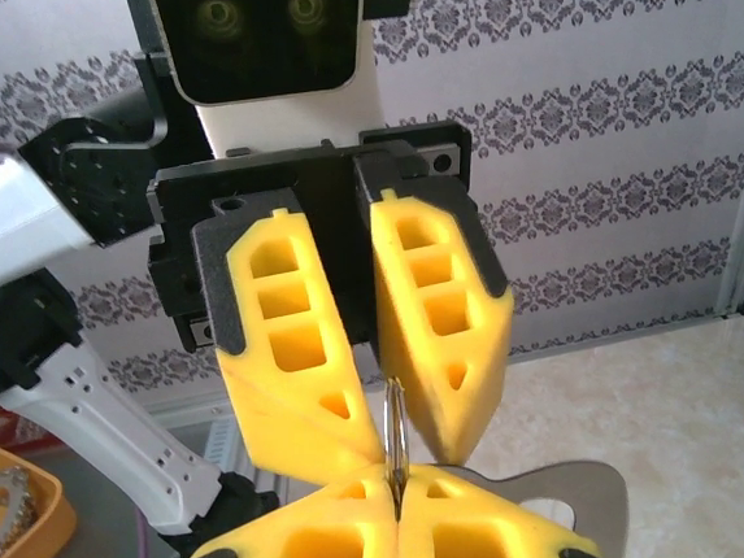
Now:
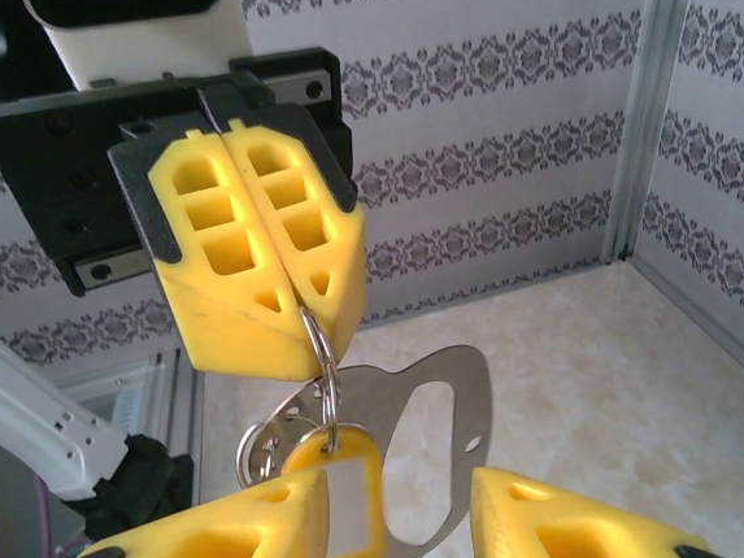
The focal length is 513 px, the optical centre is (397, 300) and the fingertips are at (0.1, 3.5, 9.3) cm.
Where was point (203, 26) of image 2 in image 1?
[337, 100]
